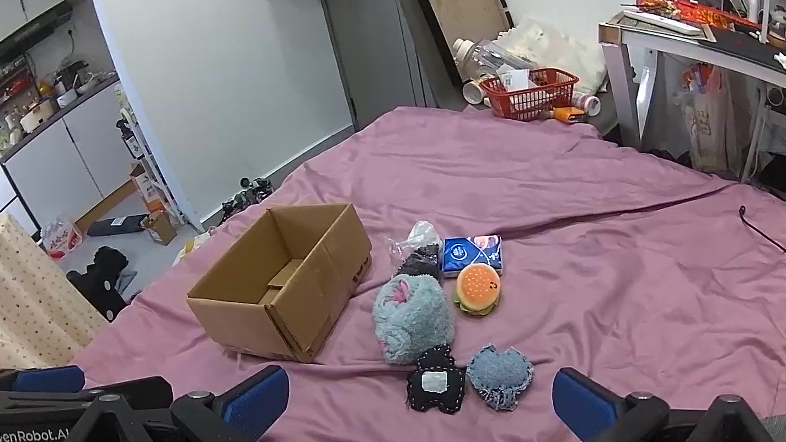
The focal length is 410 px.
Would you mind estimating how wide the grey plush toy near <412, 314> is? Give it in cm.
Approximately 7.6 centimetres
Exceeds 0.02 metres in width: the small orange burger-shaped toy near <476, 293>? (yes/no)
Yes
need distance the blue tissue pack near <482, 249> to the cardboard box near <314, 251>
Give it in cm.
Approximately 19.7 centimetres
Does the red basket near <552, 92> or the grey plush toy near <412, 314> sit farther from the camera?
The red basket
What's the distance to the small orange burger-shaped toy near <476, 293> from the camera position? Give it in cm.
Approximately 43.8 centimetres
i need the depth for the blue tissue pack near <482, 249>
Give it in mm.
Approximately 488 millimetres
